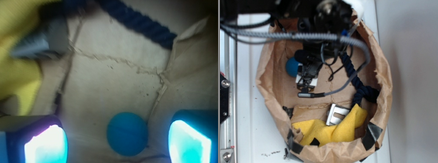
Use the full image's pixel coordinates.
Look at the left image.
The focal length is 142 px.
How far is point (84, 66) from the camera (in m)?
0.16
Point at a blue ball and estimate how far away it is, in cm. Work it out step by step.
Location: (127, 133)
Edges: (127, 112), (127, 155)
Apparent size = 155 - 112 = 43 px
True size ~ 3.9 cm
Distance = focal length * true size / apparent size = 142 * 3.9 / 43 = 12.9 cm
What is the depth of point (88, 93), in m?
0.16
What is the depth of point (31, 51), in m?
0.12
